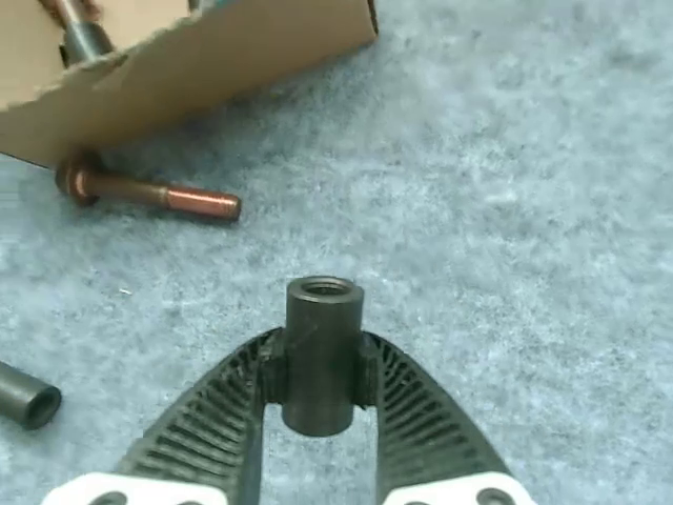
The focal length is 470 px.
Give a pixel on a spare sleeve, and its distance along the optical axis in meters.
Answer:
(26, 395), 0.179 meters

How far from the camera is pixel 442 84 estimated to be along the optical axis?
0.584ft

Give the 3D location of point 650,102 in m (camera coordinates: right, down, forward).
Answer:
(0.103, -0.051, 0.162)

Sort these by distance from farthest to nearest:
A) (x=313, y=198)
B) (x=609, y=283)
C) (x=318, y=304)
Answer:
(x=313, y=198) → (x=609, y=283) → (x=318, y=304)

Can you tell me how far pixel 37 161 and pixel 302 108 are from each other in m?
0.111

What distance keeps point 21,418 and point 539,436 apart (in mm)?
189

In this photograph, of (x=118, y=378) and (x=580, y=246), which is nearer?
(x=580, y=246)

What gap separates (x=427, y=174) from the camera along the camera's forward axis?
17.5 cm

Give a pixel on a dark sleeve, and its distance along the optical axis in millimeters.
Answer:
(322, 336), 109 millimeters

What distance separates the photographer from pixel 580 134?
0.543 feet

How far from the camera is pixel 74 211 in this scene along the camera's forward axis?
203 millimetres

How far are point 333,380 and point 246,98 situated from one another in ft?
0.425

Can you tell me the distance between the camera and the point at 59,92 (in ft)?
0.509

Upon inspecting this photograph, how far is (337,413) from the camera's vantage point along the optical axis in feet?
0.378

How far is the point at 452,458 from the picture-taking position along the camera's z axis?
3.26 inches

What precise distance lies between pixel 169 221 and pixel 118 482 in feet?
0.447

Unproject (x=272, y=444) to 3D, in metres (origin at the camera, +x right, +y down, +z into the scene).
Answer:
(-0.028, 0.070, 0.173)

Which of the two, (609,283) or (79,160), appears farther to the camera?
(79,160)

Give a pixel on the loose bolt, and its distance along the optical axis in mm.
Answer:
(148, 193), 187 mm

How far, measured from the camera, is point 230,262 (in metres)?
0.186
